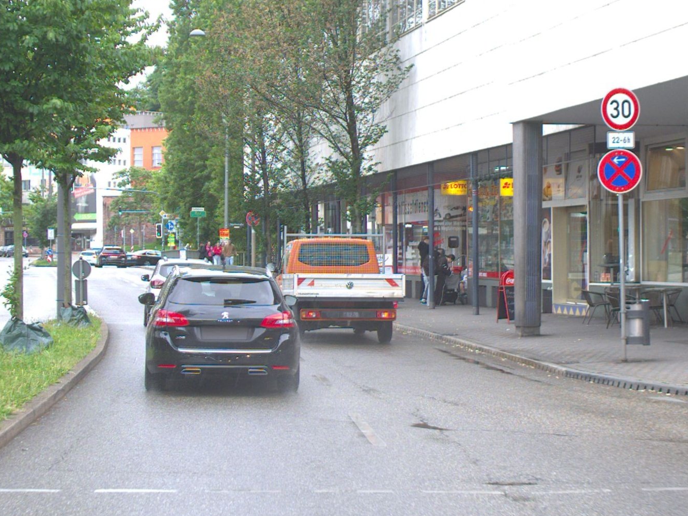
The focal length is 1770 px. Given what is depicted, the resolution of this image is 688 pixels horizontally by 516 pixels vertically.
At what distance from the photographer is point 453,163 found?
4437 cm

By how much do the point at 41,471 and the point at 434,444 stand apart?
3.84m

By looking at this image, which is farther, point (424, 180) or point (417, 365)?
point (424, 180)

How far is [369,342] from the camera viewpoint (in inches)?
1226

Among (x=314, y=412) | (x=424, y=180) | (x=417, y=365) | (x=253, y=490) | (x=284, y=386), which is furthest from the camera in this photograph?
(x=424, y=180)

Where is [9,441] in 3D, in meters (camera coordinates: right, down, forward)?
(-2.64, 1.44, 13.92)

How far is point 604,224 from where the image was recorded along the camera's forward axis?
37942 millimetres

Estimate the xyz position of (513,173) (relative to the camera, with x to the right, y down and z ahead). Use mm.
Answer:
(3716, -1843, 38999)

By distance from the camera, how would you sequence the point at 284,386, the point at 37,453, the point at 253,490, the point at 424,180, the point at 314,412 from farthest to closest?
the point at 424,180
the point at 284,386
the point at 314,412
the point at 37,453
the point at 253,490

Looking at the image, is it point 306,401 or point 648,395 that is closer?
point 306,401

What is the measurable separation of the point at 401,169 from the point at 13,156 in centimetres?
2696

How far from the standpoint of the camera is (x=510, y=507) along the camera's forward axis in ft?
37.2

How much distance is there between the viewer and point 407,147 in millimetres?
49635

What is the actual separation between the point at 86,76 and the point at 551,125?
34.4 ft

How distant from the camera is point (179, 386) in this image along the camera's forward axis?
19.7 m

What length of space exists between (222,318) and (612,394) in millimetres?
5145

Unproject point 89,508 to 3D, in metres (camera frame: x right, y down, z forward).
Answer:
(-1.59, 1.56, 11.03)

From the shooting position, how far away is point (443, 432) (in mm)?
16805

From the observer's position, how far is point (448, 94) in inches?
1765

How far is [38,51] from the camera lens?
23.5 m

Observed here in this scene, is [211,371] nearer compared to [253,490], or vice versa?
[253,490]

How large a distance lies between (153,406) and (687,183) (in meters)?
20.7

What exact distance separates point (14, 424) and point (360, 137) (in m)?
42.0
